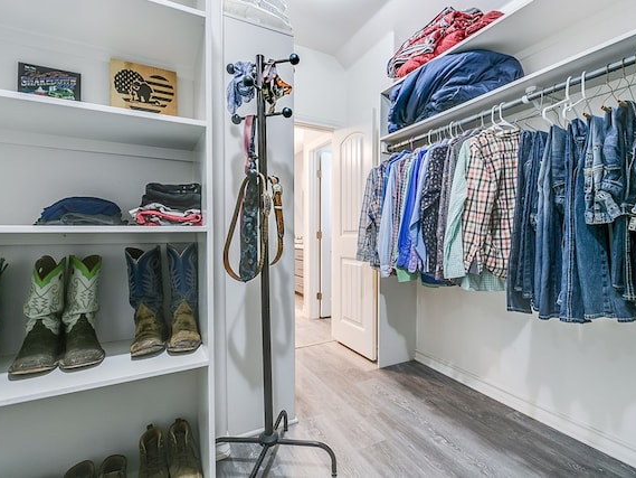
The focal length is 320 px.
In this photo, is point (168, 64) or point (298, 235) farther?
point (298, 235)

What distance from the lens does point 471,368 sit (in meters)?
2.02

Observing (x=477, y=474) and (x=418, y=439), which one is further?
(x=418, y=439)

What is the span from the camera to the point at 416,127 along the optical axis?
1910 millimetres

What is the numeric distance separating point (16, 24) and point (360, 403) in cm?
223

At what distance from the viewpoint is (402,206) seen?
173cm

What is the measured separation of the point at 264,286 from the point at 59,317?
0.68 meters

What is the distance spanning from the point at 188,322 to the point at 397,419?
124cm

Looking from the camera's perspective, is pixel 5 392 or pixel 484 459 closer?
pixel 5 392

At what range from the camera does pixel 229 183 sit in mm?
1442

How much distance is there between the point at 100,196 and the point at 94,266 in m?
0.29

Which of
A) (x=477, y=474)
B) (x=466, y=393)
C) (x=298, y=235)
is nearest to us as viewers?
(x=477, y=474)

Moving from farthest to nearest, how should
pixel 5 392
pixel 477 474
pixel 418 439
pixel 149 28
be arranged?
pixel 418 439 > pixel 477 474 > pixel 149 28 > pixel 5 392

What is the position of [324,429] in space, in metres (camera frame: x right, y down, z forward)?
(0.04, 0.96, 1.61)

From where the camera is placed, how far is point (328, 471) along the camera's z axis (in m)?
1.32

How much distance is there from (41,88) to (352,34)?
2.21 meters

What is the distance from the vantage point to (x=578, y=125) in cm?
110

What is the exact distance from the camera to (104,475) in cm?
111

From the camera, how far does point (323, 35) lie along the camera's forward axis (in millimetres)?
2556

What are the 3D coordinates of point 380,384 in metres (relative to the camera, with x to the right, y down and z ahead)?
(0.42, 0.96, 2.09)

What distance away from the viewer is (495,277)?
54.3 inches

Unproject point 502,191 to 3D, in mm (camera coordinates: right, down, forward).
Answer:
(803, -204, 1356)

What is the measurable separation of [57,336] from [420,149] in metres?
1.79
